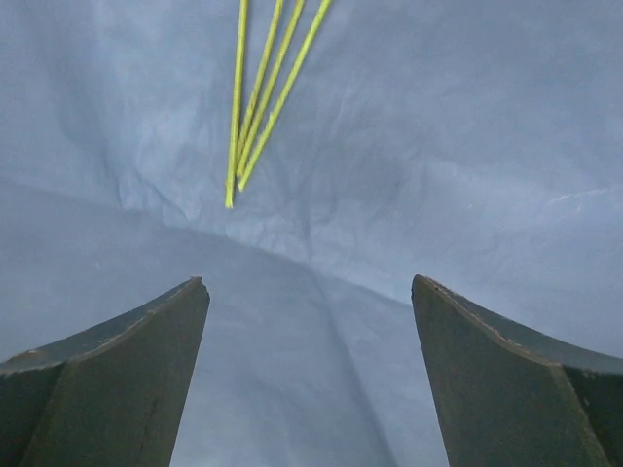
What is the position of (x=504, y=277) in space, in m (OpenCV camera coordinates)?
(0.146, 0.030, 0.287)

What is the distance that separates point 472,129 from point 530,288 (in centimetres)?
12.7

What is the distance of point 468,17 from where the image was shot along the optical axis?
0.257m

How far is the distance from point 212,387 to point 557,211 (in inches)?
11.98

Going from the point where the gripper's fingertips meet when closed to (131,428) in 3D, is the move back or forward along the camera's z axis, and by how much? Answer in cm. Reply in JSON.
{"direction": "back", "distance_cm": 6.2}

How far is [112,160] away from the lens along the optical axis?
0.303 meters

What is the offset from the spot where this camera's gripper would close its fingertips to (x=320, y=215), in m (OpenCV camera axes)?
(0.008, -0.035, 0.144)

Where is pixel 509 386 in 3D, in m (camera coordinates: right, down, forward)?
(0.040, 0.030, 0.076)

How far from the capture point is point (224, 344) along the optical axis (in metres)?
0.315

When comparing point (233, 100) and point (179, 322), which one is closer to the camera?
point (179, 322)

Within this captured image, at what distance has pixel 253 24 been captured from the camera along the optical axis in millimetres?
266

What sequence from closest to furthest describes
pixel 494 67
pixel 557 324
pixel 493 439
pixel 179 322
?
pixel 493 439 → pixel 179 322 → pixel 494 67 → pixel 557 324

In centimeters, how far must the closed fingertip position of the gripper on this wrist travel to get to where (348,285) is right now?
15.8

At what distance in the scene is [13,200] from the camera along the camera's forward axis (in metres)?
0.316

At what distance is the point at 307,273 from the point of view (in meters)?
0.305

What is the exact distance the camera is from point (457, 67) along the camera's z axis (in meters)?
0.264

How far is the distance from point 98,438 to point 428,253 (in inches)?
10.01

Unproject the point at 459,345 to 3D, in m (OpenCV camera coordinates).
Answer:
(0.040, 0.029, 0.101)

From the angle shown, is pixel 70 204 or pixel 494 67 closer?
pixel 494 67

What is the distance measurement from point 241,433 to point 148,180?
0.226m

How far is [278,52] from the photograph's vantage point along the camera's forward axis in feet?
0.880

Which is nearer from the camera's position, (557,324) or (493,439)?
(493,439)

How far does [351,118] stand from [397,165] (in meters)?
0.048

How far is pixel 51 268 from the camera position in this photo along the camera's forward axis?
1.038 feet

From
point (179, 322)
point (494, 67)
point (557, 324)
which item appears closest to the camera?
point (179, 322)

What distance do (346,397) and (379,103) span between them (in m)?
0.233

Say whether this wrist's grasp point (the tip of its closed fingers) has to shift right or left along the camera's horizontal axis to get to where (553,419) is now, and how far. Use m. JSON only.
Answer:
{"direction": "right", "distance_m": 0.041}
